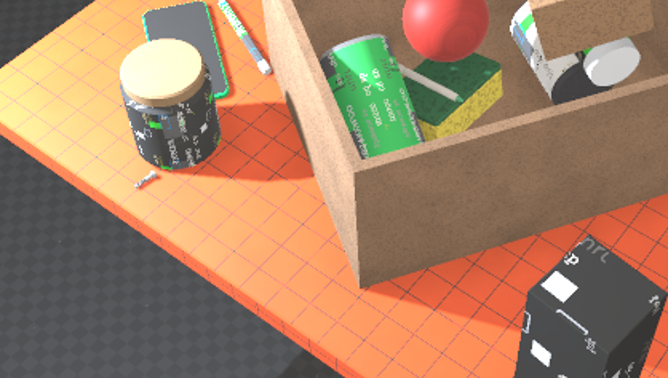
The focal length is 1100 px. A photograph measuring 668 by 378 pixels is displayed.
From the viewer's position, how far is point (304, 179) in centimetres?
107.8

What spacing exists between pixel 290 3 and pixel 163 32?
0.26m

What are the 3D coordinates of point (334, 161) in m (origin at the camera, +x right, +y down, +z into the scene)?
(0.001, -0.023, 0.939)

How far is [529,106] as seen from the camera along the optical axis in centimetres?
111.8

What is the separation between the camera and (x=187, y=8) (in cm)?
122.1

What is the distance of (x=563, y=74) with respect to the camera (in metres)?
1.06

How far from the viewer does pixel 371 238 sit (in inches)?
37.10

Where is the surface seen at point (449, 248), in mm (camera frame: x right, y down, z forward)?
(105, 54, 994)

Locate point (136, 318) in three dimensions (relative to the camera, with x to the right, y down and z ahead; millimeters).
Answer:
(-343, 225, 1972)

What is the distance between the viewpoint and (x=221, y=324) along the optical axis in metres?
1.95

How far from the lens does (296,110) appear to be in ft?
3.55

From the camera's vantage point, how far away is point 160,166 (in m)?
1.09

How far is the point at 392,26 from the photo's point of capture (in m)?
1.17
